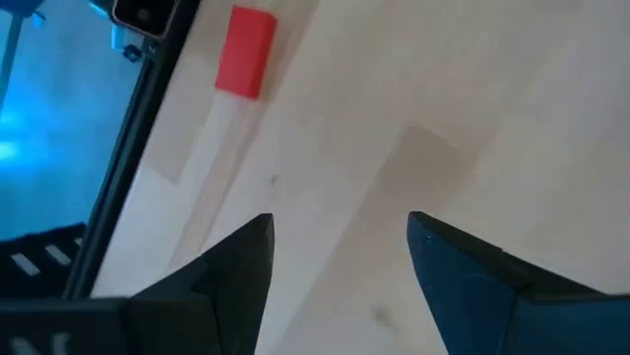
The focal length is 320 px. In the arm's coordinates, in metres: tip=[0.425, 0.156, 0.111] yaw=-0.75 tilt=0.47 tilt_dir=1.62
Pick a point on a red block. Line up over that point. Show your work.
Red block: pixel (244, 51)
Going straight down, the gripper lands at: (388, 195)
Gap right in the image ≈ -0.105 m
Gap up in the image ≈ 0.106 m
Image right, in the arm's axes = (cos(yaw), sin(yaw)) = (cos(-0.75), sin(-0.75)) = (0.732, -0.682)
Image up, in the arm's axes = (-sin(yaw), cos(yaw)) = (0.682, 0.732)
Move = gap right · image right + gap up · image up = -0.105 · (0.732, -0.682) + 0.106 · (0.682, 0.732) = (-0.005, 0.149) m
Goal = tip + move = (0.425, 0.156) + (-0.005, 0.149) = (0.420, 0.305) m
Length of the move = √((-0.005)² + 0.149²) = 0.149 m
Lined up before the move (within 0.02 m)? 0.149 ≥ 0.02, so no
